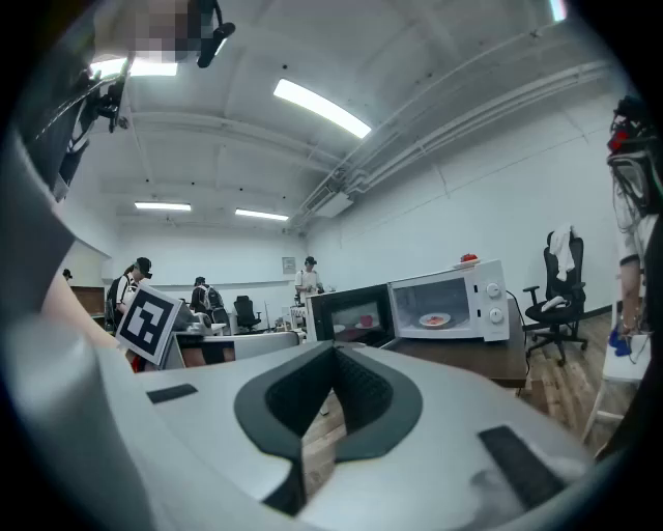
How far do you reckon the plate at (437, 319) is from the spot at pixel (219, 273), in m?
About 4.41 m
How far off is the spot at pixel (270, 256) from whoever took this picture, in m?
About 4.35 m
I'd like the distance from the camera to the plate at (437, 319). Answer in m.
About 0.53 m
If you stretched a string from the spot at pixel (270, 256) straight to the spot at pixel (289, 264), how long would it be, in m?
About 0.61 m
